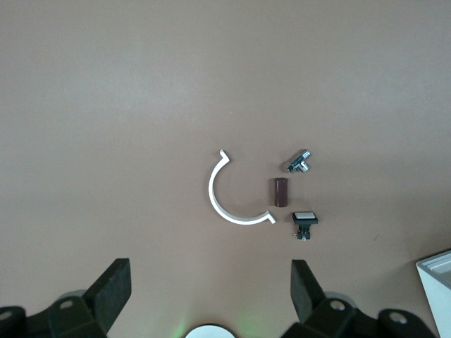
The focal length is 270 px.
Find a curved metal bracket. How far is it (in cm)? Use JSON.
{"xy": [266, 215], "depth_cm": 60.8}
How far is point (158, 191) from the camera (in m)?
0.627
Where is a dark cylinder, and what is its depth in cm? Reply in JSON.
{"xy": [280, 182], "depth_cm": 58.9}
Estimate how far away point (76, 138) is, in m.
0.610
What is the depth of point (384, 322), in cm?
9.4
